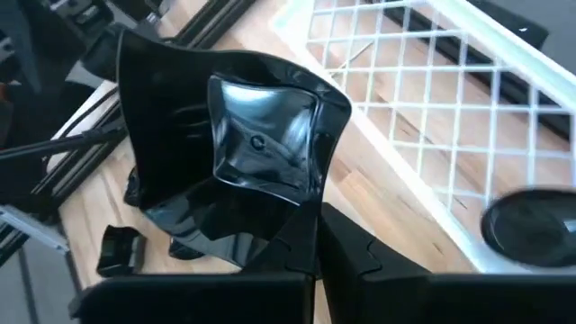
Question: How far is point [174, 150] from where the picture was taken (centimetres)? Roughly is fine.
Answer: Point [174, 150] sits about 13 centimetres away.

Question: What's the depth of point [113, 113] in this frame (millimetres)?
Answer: It's 594 millimetres away.

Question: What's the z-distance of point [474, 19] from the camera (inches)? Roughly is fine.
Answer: Maybe 9 inches.

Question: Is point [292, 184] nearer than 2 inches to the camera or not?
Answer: no

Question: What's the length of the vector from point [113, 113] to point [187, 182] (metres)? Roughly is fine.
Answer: approx 0.57 metres

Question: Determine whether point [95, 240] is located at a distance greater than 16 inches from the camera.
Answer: yes

